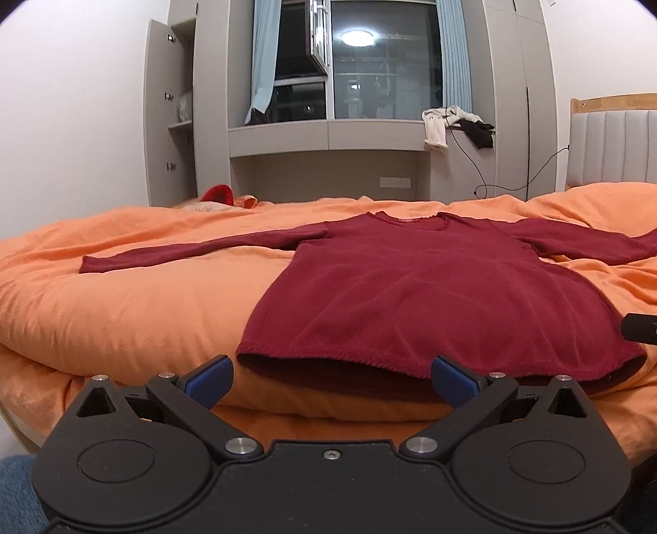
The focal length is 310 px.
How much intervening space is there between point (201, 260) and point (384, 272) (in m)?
0.25

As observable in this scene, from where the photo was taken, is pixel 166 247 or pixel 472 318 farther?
pixel 166 247

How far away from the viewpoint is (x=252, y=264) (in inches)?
15.11

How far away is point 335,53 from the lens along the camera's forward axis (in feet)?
7.58

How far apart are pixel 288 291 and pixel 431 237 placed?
1.184 ft

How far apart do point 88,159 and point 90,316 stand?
66.34 inches

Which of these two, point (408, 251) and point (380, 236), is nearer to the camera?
point (408, 251)

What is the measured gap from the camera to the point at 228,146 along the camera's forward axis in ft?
6.34

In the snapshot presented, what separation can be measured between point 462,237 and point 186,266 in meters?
0.47

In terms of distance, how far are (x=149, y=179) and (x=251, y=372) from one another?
2.18 metres

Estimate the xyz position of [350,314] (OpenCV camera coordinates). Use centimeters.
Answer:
(1.1, 2.3, 24.2)

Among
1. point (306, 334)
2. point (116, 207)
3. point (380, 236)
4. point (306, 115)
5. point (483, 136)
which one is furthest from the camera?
point (306, 115)

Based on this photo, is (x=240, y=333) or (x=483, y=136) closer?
(x=240, y=333)

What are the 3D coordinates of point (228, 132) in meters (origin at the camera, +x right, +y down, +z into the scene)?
(-0.762, -1.088, 1.908)

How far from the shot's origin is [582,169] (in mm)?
1234

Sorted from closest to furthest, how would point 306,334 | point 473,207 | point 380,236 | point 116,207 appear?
point 306,334 → point 380,236 → point 473,207 → point 116,207

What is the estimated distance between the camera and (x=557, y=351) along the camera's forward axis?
22.6cm

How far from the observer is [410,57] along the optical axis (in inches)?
91.75

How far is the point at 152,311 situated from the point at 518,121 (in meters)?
2.44

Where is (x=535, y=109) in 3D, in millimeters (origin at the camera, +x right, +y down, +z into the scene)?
(1498, -1324, 1674)

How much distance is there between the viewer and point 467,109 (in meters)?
2.12

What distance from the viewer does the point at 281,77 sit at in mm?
2348

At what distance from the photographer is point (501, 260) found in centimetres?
41.8
